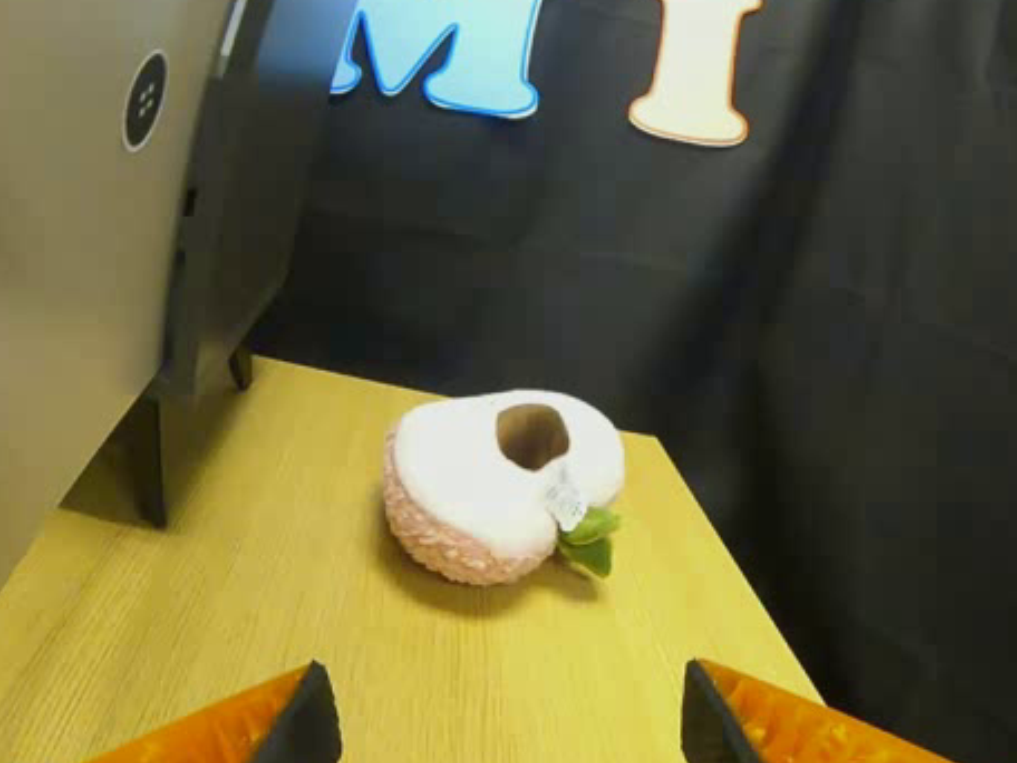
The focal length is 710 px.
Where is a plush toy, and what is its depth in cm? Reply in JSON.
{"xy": [500, 487], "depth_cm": 43.9}
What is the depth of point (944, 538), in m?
0.666
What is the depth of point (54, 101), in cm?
16.3
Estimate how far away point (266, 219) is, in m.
0.489
